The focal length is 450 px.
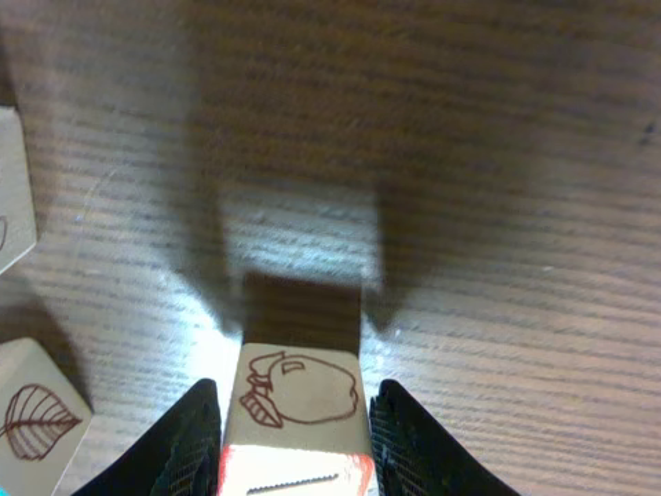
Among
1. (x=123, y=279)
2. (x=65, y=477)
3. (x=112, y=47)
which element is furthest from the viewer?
(x=65, y=477)

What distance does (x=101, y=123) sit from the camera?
8.2 cm

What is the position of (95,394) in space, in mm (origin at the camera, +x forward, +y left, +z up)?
(111, 61, -38)

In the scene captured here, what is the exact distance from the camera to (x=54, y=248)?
0.093m

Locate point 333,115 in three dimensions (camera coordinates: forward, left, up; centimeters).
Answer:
(8.4, 0.0, 2.5)

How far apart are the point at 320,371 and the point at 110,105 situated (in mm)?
69

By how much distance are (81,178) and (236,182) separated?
1.24 inches

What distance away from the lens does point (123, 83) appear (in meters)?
0.079

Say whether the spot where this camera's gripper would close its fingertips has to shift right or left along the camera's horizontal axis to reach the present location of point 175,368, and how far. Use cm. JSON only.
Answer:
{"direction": "left", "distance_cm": 3.0}

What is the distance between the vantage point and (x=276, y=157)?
87mm

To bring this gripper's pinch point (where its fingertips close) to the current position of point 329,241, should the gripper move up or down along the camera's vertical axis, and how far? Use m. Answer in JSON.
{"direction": "up", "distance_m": 0.035}

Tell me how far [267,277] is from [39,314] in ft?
0.182

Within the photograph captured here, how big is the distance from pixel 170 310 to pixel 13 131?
0.048 metres

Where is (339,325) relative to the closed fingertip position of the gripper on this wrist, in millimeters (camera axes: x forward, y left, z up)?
(11, -11, 16)

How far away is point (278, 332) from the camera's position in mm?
105

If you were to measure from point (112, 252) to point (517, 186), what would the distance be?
0.281ft

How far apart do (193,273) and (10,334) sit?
5.0cm

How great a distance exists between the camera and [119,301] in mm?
99

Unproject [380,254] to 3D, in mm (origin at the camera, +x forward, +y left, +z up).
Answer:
(97, -11, -1)

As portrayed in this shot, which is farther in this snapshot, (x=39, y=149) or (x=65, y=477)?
(x=65, y=477)

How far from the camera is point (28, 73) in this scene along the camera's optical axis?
0.077 m

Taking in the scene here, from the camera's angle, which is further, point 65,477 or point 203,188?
point 65,477

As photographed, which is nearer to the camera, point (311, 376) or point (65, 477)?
point (311, 376)

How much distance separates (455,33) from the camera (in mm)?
79

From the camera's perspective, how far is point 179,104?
8.1 centimetres

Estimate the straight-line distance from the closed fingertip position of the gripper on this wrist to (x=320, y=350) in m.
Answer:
0.016

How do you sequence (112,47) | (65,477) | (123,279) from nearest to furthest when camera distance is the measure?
(112,47)
(123,279)
(65,477)
